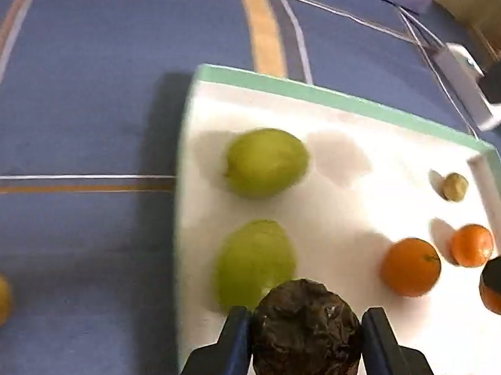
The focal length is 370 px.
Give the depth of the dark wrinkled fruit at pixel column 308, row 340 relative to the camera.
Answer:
10.9cm.
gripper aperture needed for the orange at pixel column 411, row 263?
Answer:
3.6cm.
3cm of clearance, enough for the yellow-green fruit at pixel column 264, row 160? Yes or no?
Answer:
No.
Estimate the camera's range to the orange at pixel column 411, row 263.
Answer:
21.3cm.
